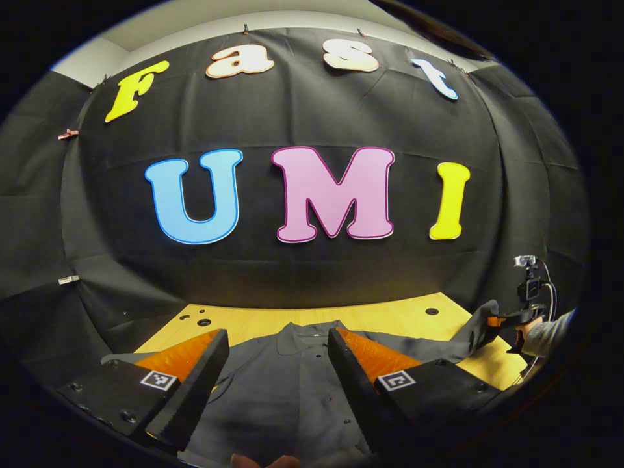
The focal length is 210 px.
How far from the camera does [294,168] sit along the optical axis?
0.557 metres

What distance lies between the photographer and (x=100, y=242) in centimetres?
51.5

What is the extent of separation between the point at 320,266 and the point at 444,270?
1.674ft

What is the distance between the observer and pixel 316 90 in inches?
19.37

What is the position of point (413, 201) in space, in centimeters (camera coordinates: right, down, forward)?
(32.9, -11.6, 60.4)

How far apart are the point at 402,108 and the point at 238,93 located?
0.518 meters

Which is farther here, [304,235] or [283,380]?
[304,235]

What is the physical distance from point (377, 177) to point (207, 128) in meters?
0.540

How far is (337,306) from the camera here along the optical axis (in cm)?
74.3

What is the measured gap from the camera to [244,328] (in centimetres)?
59.8

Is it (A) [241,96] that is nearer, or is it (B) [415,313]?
(A) [241,96]

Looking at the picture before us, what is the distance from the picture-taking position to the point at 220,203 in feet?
1.863

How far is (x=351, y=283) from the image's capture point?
689mm

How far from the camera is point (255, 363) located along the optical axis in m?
0.396

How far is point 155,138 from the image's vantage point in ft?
1.573

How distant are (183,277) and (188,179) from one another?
1.382 ft

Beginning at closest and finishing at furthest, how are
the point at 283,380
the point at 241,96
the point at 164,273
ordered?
the point at 283,380 < the point at 241,96 < the point at 164,273

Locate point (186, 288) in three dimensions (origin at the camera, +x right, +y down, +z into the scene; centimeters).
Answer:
(-48.8, 24.9, 68.8)

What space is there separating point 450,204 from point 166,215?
3.172 feet

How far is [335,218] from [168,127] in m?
0.642

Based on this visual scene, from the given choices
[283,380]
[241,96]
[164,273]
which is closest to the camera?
[283,380]

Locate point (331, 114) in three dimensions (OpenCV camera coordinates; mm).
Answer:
(72, -398, 519)

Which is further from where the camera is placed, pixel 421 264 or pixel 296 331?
pixel 421 264
